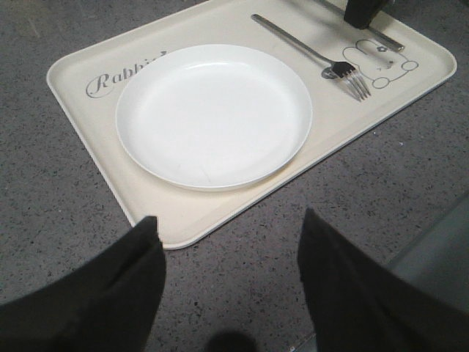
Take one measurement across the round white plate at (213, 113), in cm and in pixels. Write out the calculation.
True size ≈ 18.1 cm
Edge pixels: (116, 116), (311, 116)
Size in the image = 311 − 116 = 195 px
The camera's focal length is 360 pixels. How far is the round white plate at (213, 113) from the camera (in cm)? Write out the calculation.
Depth = focal length × true size / size in the image = 360 × 18.1 / 195 = 33.4 cm
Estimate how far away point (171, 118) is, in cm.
35.3
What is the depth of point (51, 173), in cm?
32.2
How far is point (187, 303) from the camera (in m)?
0.255
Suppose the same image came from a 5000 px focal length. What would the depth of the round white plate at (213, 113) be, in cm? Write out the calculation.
Depth = focal length × true size / size in the image = 5000 × 18.1 / 195 = 464.1 cm
